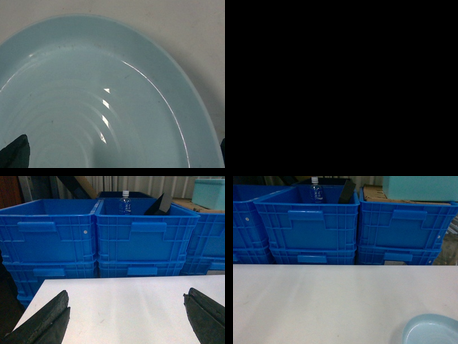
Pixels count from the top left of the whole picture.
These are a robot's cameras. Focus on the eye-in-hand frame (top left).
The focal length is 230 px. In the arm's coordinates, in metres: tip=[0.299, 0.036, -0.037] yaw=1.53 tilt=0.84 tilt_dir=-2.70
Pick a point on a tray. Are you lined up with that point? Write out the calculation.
Tray: at (83, 135)
Going straight down, the gripper lands at: (135, 144)
Gap right in the image ≈ -0.031 m
Gap up in the image ≈ 0.005 m
Image right, in the arm's axes = (cos(yaw), sin(yaw)) = (cos(1.53), sin(1.53)) = (0.041, 0.999)
Image up, in the arm's axes = (-sin(yaw), cos(yaw)) = (-0.999, 0.041)
Move = gap right × image right + gap up × image up = -0.031 × (0.041, 0.999) + 0.005 × (-0.999, 0.041) = (-0.006, -0.031) m
Goal = tip + move = (0.299, 0.036) + (-0.006, -0.031) = (0.293, 0.005) m
Length of the move = √((-0.006)² + (-0.031)²) = 0.032 m
Lined up (within 0.02 m)? 0.032 ≥ 0.02, so no
